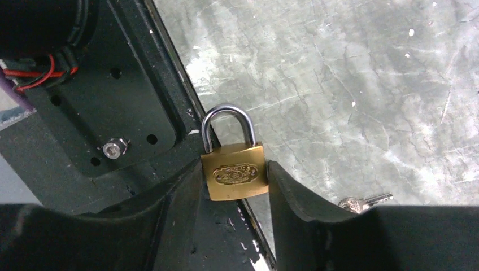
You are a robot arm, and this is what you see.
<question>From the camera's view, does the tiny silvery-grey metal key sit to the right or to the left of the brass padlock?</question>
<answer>right</answer>
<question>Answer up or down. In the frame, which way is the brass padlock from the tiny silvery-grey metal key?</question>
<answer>up</answer>
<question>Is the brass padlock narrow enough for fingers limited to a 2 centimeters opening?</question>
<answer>No.</answer>
